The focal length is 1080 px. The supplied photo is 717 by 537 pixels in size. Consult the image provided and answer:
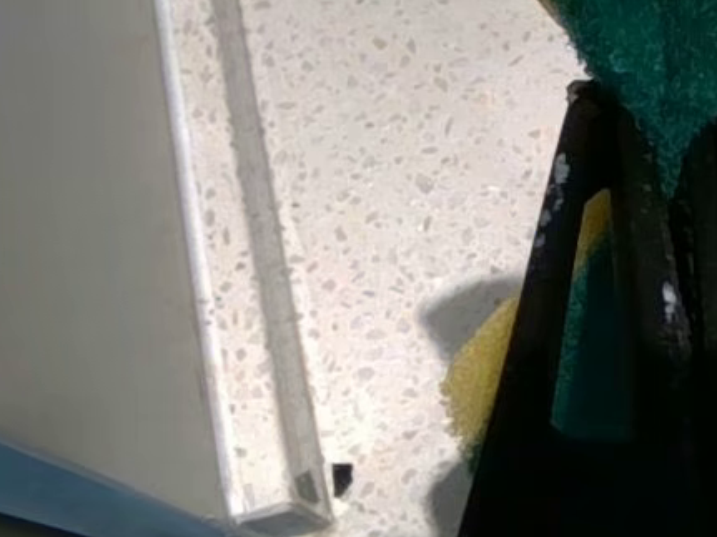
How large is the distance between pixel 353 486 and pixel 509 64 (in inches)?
5.31

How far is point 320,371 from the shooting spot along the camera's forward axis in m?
0.315

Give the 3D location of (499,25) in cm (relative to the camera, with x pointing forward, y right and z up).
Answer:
(34.1, 4.5, 7.8)

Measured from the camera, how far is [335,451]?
0.307 meters

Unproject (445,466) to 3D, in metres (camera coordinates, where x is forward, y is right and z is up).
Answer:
(0.301, 0.024, -0.053)

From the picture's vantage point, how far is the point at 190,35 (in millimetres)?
309

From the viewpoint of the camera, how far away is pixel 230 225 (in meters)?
0.302

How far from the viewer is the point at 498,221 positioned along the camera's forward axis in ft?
1.051

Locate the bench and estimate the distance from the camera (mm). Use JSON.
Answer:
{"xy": [361, 40], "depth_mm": 348}

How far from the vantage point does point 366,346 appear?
31.5 centimetres

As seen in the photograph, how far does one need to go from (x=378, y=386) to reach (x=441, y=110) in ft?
0.286

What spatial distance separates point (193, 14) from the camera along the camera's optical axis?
12.26 inches

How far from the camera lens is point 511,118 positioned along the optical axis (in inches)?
12.97

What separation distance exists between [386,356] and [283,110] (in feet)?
0.282
